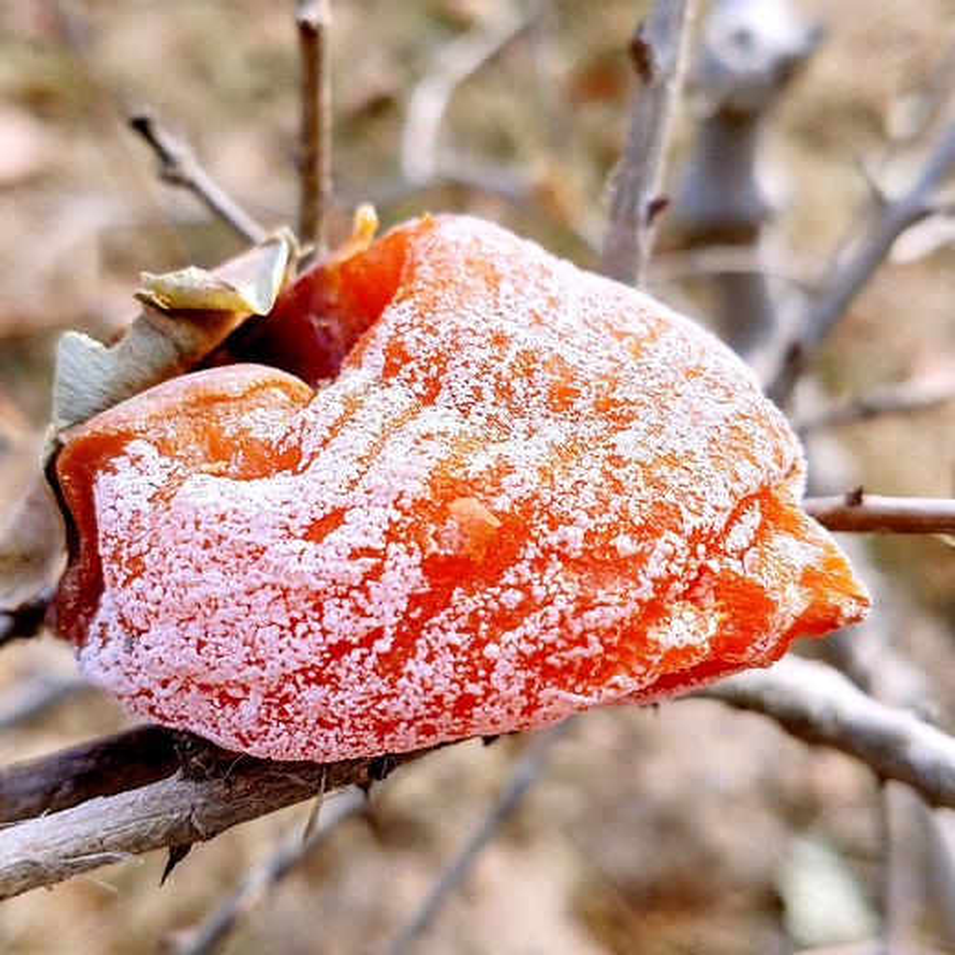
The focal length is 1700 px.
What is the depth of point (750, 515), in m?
0.136
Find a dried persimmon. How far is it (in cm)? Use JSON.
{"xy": [438, 509], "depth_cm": 12.9}
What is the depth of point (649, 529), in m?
0.130
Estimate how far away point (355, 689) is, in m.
0.128
